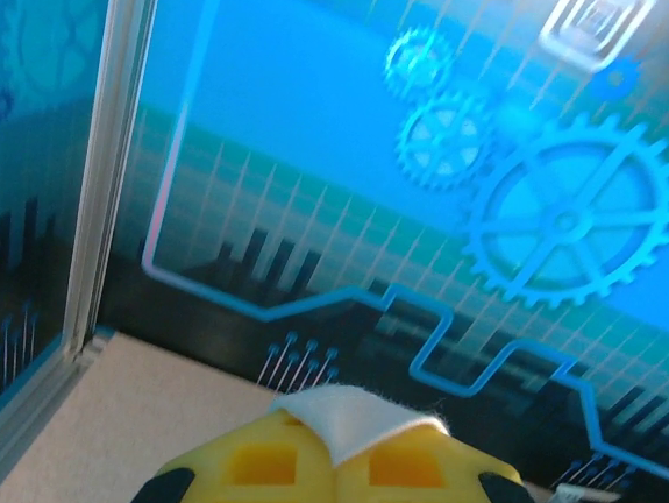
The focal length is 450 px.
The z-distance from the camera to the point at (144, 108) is 0.59 m.
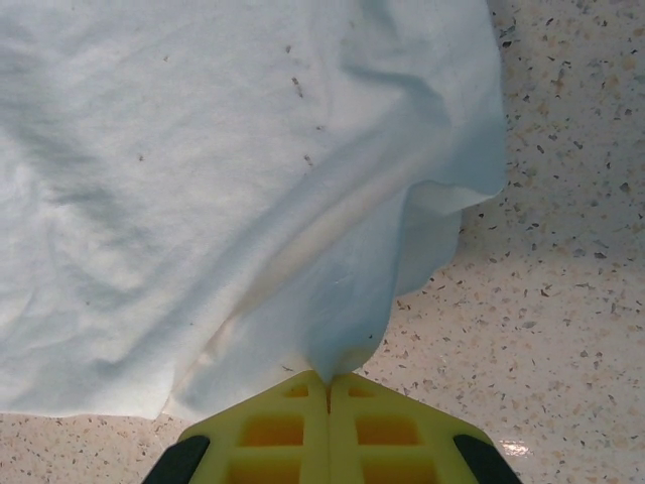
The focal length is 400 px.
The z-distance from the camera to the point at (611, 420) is 0.14 m.
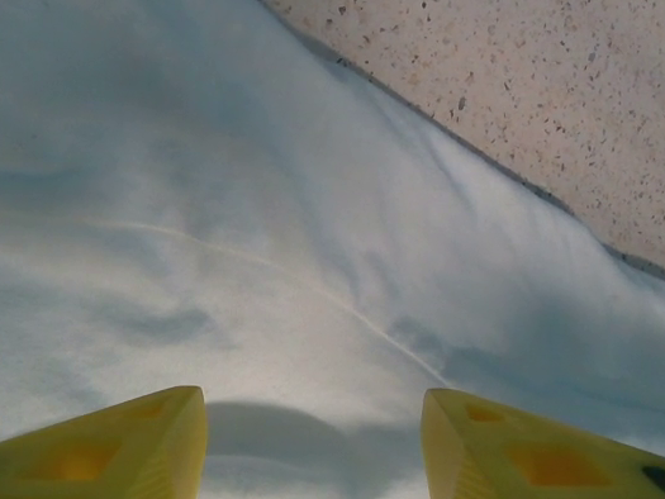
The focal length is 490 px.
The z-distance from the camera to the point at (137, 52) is 0.14 m.
